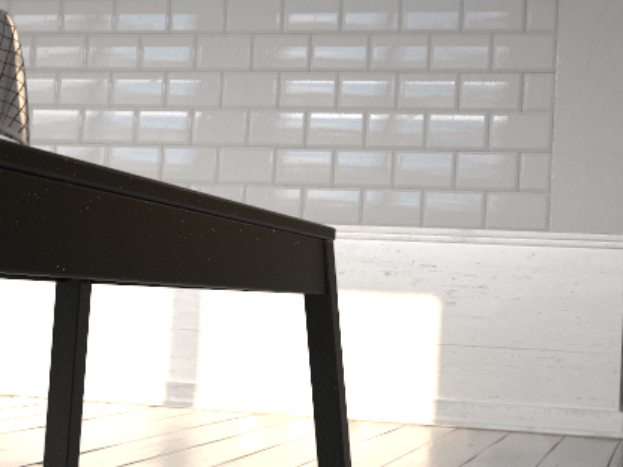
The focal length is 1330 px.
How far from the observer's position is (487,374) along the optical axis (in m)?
3.99

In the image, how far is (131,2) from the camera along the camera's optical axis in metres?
4.35

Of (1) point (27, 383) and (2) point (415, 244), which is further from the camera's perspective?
(1) point (27, 383)

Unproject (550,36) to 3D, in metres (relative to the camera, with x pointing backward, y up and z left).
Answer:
(-3.98, 0.59, -0.72)

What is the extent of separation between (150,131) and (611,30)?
1.48 m

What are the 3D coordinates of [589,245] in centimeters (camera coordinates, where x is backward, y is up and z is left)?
(-392, -4, -82)

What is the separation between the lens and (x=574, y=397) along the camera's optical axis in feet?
12.9

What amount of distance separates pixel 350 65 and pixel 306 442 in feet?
4.34

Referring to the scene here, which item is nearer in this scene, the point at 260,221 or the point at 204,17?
the point at 260,221

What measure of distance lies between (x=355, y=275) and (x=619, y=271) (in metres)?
0.80

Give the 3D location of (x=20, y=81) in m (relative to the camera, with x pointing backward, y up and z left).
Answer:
(-2.06, 0.23, 0.45)

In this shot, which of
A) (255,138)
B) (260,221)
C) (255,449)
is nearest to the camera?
(260,221)

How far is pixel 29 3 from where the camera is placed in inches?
175

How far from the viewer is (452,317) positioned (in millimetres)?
4028

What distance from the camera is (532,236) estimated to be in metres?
3.95

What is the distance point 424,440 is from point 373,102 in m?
1.12

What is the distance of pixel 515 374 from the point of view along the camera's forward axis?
13.0ft

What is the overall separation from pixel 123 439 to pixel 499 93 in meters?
1.58

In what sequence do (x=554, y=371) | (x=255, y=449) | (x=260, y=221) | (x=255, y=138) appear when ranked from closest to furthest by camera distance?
(x=260, y=221) → (x=255, y=449) → (x=554, y=371) → (x=255, y=138)

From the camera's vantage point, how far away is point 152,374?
4274 millimetres

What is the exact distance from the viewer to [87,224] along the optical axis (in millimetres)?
1049

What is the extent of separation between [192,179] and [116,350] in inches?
24.0

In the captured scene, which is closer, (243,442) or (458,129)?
(243,442)
